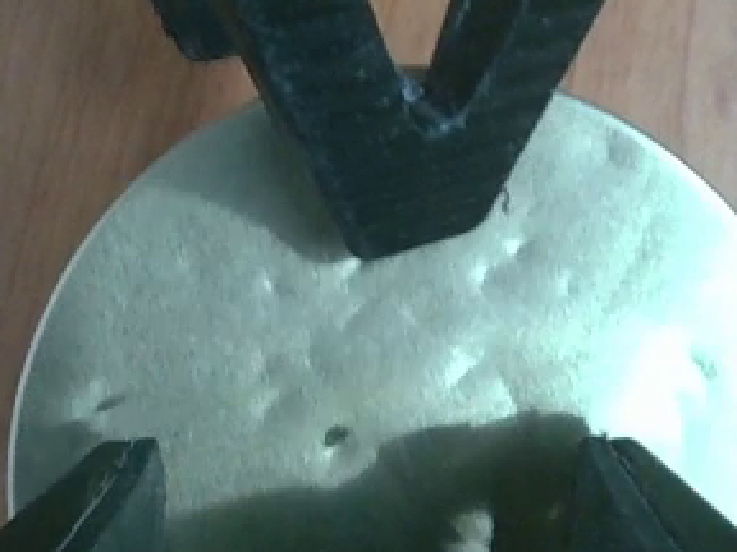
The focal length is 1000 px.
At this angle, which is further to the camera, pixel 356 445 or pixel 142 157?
pixel 142 157

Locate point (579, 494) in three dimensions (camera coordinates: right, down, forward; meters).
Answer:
(0.020, 0.021, 0.099)

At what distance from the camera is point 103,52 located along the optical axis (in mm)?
168

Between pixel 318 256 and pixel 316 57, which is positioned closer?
pixel 316 57

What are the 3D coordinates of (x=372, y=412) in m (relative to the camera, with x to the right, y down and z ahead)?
(0.000, 0.013, 0.101)

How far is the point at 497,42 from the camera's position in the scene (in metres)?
0.082

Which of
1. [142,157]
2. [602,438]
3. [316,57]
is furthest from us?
[142,157]

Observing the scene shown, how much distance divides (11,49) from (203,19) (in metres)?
0.058

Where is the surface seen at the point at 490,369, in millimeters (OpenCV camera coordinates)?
(12, 9, 100)

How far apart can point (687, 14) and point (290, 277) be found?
0.098m

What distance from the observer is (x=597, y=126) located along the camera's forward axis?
9.9 centimetres

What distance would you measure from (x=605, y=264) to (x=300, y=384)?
0.032 metres

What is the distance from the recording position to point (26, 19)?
0.168m

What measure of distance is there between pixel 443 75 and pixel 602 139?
20 mm

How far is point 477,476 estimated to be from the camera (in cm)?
10.1

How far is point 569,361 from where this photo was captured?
100 mm

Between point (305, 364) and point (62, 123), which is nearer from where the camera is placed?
point (305, 364)

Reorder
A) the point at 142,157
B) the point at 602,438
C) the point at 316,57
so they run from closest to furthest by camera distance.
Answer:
the point at 316,57 → the point at 602,438 → the point at 142,157

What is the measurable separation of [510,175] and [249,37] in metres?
0.034

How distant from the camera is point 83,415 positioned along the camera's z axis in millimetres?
102

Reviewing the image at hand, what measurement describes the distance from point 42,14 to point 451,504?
0.376 feet

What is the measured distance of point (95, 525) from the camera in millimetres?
81

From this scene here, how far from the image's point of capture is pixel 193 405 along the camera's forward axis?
0.334 ft
